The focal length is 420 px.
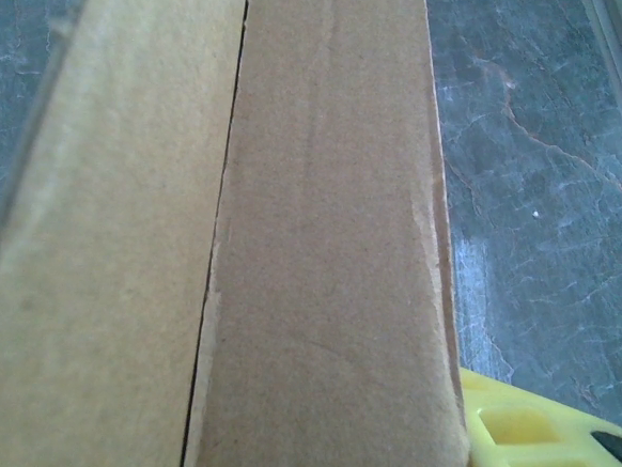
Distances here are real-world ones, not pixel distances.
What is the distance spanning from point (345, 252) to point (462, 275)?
16.9 cm

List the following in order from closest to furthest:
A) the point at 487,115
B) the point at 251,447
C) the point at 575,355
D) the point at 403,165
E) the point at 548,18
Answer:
the point at 251,447
the point at 403,165
the point at 575,355
the point at 487,115
the point at 548,18

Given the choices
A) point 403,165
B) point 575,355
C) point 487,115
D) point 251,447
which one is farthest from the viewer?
point 487,115

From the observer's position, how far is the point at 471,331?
0.681ft

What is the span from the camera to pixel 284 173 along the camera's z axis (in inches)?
2.95

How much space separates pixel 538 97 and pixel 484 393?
266 mm

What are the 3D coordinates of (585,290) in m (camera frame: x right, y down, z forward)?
(0.148, 0.030, 0.222)

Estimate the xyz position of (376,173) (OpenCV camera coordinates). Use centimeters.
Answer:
(1.2, -1.1, 7.7)

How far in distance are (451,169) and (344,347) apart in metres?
0.208

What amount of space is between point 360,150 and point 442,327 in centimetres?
3.5

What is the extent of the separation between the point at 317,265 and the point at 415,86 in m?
0.046

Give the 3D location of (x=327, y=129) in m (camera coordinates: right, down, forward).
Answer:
(0.003, -0.020, 0.080)

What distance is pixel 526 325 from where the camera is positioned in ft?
0.693

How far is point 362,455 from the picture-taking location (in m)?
0.055

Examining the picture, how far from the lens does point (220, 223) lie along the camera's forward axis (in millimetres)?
69

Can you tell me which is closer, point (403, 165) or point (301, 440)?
point (301, 440)

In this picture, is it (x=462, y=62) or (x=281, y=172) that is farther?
(x=462, y=62)

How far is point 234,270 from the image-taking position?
66mm

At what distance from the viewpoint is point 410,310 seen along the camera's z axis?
6.5 cm

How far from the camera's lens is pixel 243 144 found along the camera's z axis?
0.250 feet

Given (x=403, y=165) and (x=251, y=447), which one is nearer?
(x=251, y=447)

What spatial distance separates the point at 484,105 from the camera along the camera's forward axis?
26.9 cm

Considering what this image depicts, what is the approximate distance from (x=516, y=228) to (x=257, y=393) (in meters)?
0.216
